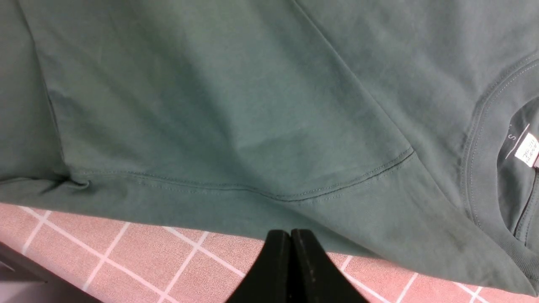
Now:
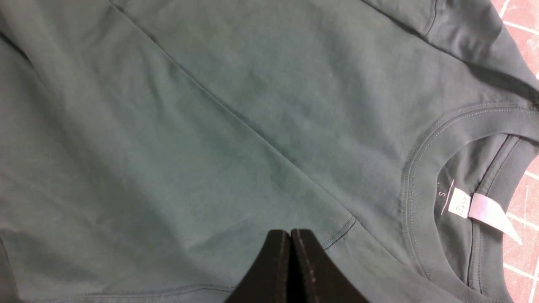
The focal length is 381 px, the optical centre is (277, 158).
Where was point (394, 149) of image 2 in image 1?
[473, 79]
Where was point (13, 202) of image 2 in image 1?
[61, 65]
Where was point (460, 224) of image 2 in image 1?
[523, 172]
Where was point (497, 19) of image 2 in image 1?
out of view
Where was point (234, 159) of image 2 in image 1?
[296, 60]
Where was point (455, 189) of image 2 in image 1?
[528, 134]
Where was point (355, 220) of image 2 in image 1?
[413, 151]
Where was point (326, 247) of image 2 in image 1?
[377, 170]
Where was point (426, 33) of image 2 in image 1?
out of view
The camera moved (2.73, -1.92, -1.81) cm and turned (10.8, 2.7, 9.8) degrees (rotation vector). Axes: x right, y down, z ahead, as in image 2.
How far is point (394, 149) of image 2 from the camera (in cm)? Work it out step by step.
Match in image 1: (473, 79)
Lens distortion: small
With the camera's turn undone = (473, 79) rotated by (-10.8, -2.7, -9.8) degrees = (436, 124)
Shift in x = 436 - 394 = 42 px
Pixels from centre = 436 - 277 = 159 px
Depth = (focal length * move right - pixels from centre * move ahead) / shift = (381 * 2.73 - 159 * (-1.81)) / 42 = (1040.13 - (-287.79)) / 42 = 1327.92 / 42 = 31.6 cm
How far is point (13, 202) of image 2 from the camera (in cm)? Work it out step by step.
Match in image 1: (61, 65)
Lens distortion: small
With the camera's turn undone = (61, 65) rotated by (-10.8, -2.7, -9.8) degrees = (34, 176)
Shift in y = 176 - 202 = -26 px
Pixels from centre = 176 - 158 = 18 px
Depth = (focal length * move down - pixels from centre * move ahead) / shift = (381 * (-1.92) - 18 * (-1.81)) / (-26) = (-731.52 - (-32.58)) / (-26) = -698.94 / (-26) = 26.9 cm
